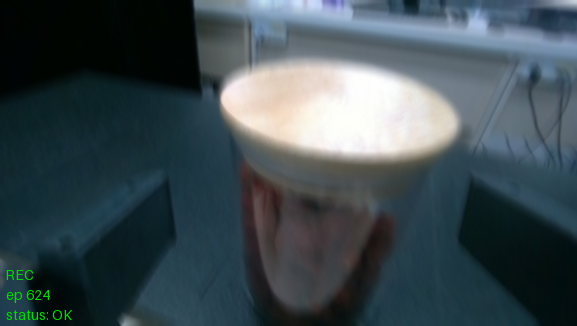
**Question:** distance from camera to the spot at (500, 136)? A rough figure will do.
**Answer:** roughly 1.6 m

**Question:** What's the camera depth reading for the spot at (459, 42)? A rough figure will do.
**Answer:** roughly 1.4 m

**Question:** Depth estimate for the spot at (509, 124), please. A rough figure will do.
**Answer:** roughly 1.5 m

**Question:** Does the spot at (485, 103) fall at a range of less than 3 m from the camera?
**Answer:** yes

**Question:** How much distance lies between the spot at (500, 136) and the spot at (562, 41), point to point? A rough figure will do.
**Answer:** roughly 0.5 m

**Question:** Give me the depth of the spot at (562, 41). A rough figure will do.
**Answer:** roughly 1.3 m

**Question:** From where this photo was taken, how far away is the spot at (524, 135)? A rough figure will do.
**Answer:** roughly 1.5 m

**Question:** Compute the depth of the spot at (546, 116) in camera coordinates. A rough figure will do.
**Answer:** roughly 1.4 m

